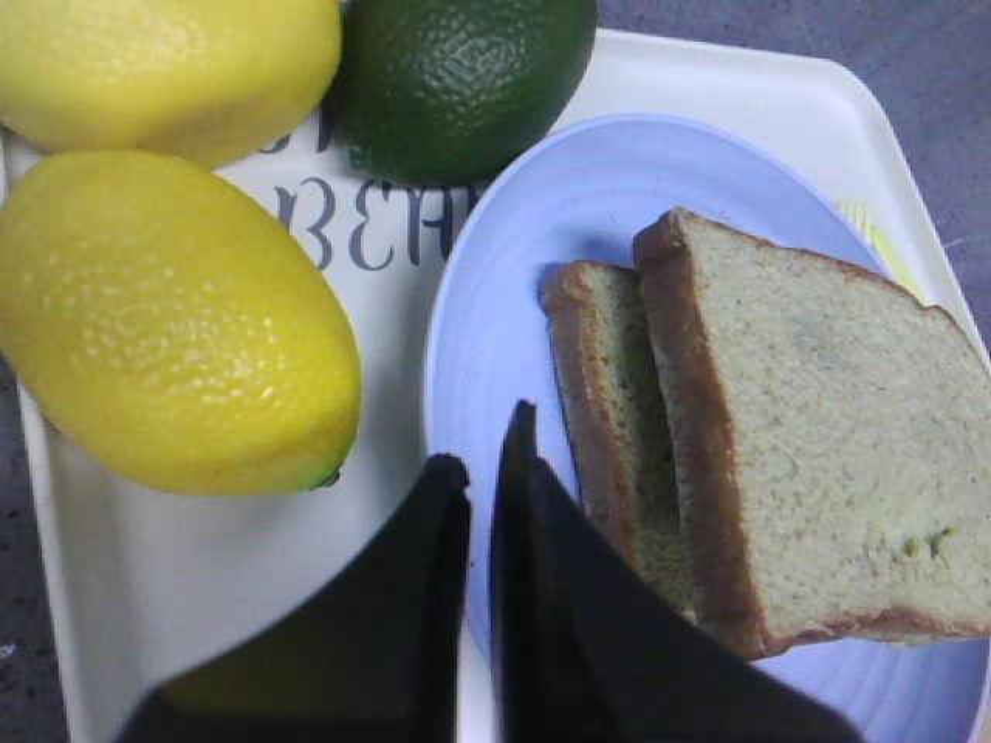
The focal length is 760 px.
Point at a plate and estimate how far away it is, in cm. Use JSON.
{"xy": [576, 200], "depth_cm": 26.3}
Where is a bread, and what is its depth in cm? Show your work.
Pixel: (827, 398)
Opposite edges: (805, 251), (842, 636)
Span in the image = √((842 − 805)² + (636 − 251)²) = 387 px
Physical span ≈ 10.9 cm
Distance = focal length × physical span / span in the image = 760 × 10.9 / 387 = 21.4 cm
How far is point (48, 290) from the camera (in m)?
0.137
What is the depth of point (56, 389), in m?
0.141
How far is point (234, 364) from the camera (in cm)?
14.7
